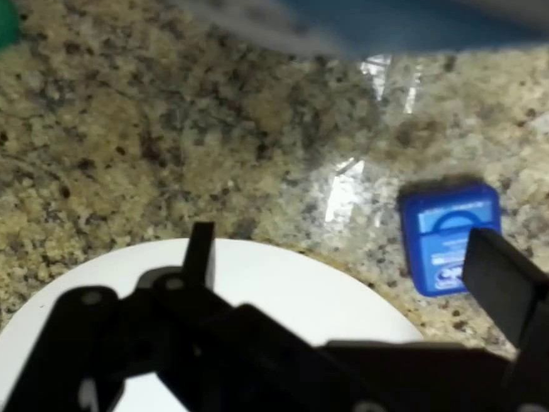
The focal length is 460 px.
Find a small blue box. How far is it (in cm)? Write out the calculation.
Location: (442, 213)
Edges: (446, 189), (462, 291)
Span in pixels = sqrt((462 - 446)^2 + (291 - 189)^2) = 103 px
Physical span ≈ 4.9 cm
Distance = focal length * physical span / span in pixels = 460 * 4.9 / 103 = 21.9 cm
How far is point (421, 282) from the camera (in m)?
0.215
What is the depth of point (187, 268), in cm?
12.4
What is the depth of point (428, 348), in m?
0.096
